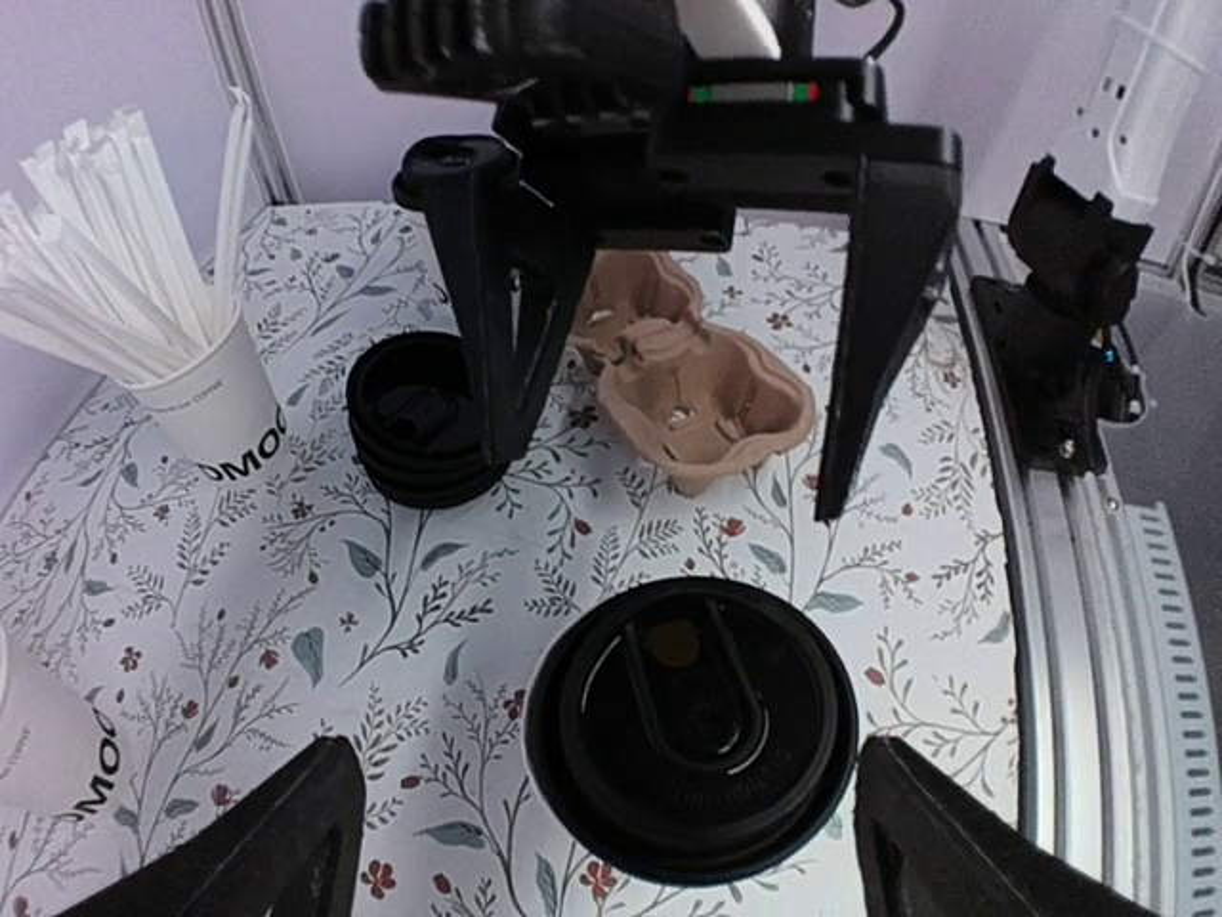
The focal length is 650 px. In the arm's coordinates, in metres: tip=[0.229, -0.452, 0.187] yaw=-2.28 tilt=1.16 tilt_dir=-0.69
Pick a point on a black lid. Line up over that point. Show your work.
Black lid: at (694, 715)
Going straight down, the gripper lands at: (619, 825)
Gap right in the image ≈ 0.019 m
Gap up in the image ≈ 0.027 m
Image right, in the arm's axes = (cos(yaw), sin(yaw)) = (cos(-2.28), sin(-2.28)) = (-0.651, -0.759)
Image up, in the arm's axes = (-sin(yaw), cos(yaw)) = (0.759, -0.651)
Move = gap right * image right + gap up * image up = 0.019 * (-0.651, -0.759) + 0.027 * (0.759, -0.651) = (0.008, -0.032) m
New position = tip + move = (0.229, -0.452) + (0.008, -0.032) = (0.237, -0.484) m
Distance to move = sqrt(0.008^2 + (-0.032)^2) = 0.033 m
Already lined up (within 0.02 m)? 0.033 >= 0.02, so no
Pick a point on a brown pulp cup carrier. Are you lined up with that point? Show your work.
Brown pulp cup carrier: at (694, 390)
Going straight down, the gripper lands at: (619, 825)
Gap right in the image ≈ 0.044 m
Gap up in the image ≈ 0.259 m
Image right, in the arm's axes = (cos(yaw), sin(yaw)) = (cos(-2.28), sin(-2.28)) = (-0.651, -0.759)
Image up, in the arm's axes = (-sin(yaw), cos(yaw)) = (0.759, -0.651)
Move = gap right * image right + gap up * image up = 0.044 * (-0.651, -0.759) + 0.259 * (0.759, -0.651) = (0.168, -0.202) m
New position = tip + move = (0.229, -0.452) + (0.168, -0.202) = (0.397, -0.654) m
Distance to move = sqrt(0.168^2 + (-0.202)^2) = 0.263 m
Lined up (within 0.02 m)? 0.263 >= 0.02, so no
